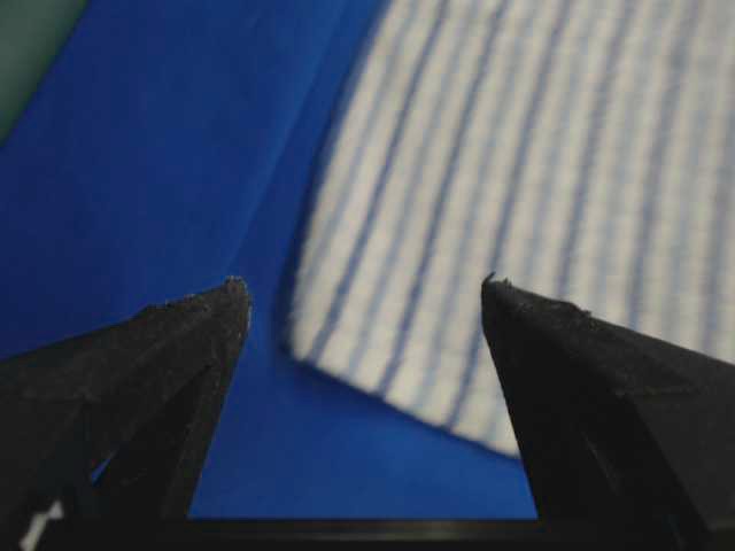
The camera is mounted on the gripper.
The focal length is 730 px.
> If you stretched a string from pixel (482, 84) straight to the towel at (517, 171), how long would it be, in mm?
~41 millimetres.
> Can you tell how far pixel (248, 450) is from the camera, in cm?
~27.5 centimetres.
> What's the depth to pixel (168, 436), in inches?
~5.3 inches.
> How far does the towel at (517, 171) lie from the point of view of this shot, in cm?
~29.4 centimetres.
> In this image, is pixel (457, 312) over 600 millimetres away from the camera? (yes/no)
No.
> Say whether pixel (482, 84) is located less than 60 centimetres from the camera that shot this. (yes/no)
Yes.
